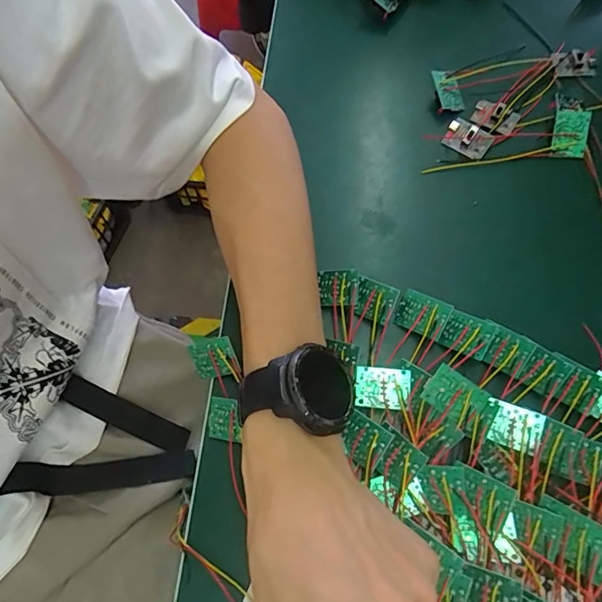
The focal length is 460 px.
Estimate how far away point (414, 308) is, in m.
0.32
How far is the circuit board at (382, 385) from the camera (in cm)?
29.7
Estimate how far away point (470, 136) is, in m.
0.38
